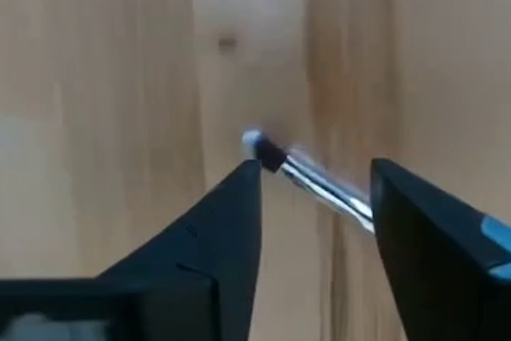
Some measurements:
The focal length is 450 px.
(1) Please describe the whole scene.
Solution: A slim, shiny silver object with a dark band and a pale tip lies diagonally on a light brown wooden surface. Two black gripper jaws reach in from the bottom, one on each side, with a bit of blue showing at the right edge. The picture is rather blurry.
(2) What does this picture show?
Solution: It shows a blurry view of a robot-style gripper's dark jaws near a thin silver object with a dark band and a pale end on a wooden surface.
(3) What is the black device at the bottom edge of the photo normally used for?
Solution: Gripping and picking up objects
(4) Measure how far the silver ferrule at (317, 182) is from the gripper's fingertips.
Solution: 0.3 centimetres.
